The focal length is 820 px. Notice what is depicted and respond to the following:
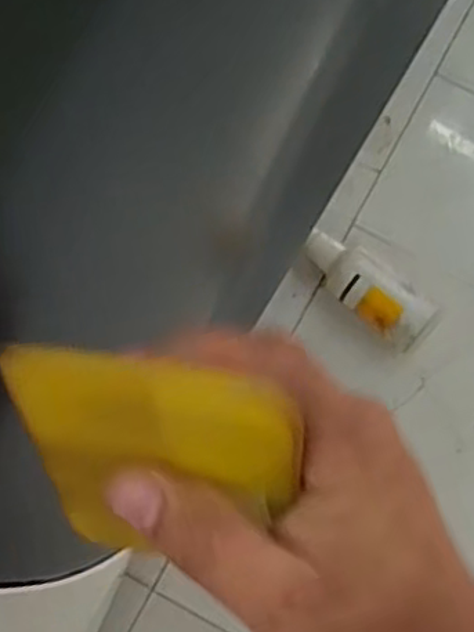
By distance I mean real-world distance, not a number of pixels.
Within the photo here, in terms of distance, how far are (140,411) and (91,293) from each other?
16.25 inches

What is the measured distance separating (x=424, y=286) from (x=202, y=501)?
0.989m

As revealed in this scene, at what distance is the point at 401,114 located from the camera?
50.03 inches

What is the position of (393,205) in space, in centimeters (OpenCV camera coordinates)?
(23.4, -16.4, 122.5)

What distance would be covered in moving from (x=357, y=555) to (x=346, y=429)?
0.032 meters

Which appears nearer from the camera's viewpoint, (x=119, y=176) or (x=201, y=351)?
(x=201, y=351)

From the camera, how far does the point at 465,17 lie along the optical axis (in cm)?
130.7

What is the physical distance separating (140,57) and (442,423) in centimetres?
75.5

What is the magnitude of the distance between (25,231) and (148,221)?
0.286 feet

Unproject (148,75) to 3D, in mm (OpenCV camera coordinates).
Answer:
(-63, -170, 593)

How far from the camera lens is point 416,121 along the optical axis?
126.7 cm

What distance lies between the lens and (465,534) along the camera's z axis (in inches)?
45.59

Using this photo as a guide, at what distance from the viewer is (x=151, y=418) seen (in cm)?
19.9

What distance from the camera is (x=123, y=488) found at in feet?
0.708

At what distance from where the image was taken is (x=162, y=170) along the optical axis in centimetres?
59.8

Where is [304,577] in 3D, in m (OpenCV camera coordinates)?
(0.017, 0.066, 0.203)

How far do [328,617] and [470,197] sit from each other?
1098 mm

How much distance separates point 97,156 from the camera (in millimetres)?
595

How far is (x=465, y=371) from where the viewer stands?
1.148 meters
